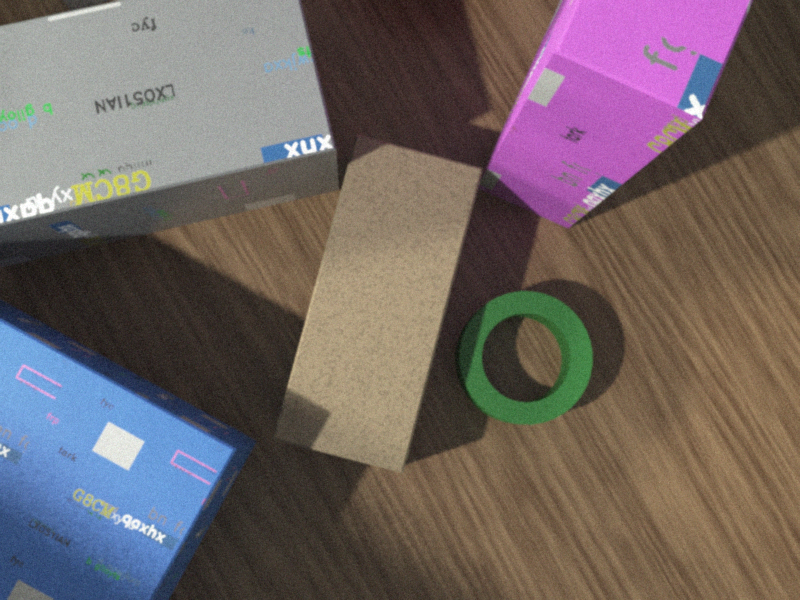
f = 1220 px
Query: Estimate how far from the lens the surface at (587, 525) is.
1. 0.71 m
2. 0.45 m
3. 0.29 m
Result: 2
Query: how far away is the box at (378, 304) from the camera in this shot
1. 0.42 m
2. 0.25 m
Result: 1
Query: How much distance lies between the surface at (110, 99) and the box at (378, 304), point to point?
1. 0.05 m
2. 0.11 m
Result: 2
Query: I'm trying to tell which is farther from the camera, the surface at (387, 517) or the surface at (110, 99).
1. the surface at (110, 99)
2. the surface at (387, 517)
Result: 2
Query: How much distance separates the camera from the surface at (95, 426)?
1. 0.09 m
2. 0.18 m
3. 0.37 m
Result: 3
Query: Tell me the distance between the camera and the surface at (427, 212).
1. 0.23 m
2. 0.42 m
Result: 2
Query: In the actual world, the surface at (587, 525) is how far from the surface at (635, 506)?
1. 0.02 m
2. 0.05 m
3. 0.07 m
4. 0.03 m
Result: 1
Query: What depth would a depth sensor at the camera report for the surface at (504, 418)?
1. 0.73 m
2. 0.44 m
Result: 2
